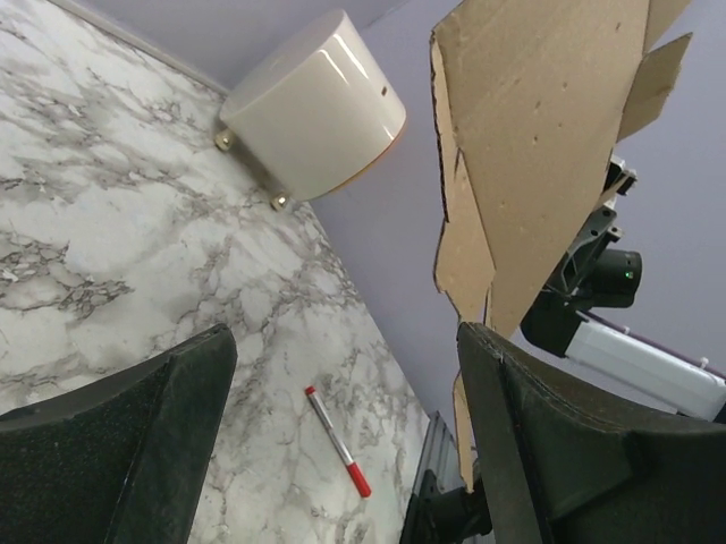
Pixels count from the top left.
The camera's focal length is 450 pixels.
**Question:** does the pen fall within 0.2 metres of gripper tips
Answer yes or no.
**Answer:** no

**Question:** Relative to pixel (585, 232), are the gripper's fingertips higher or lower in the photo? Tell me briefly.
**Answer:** In the photo, the gripper's fingertips appear lower than pixel (585, 232).

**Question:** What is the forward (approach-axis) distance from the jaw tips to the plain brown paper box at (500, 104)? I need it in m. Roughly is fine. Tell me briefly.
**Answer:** Approximately 0.08 metres.

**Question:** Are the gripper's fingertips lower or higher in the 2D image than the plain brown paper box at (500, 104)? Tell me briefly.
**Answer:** In the 2D image, the gripper's fingertips appear lower than the plain brown paper box at (500, 104).

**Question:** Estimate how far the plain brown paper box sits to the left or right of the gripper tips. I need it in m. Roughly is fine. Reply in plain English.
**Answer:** 0.06 metres right to line up with the plain brown paper box.

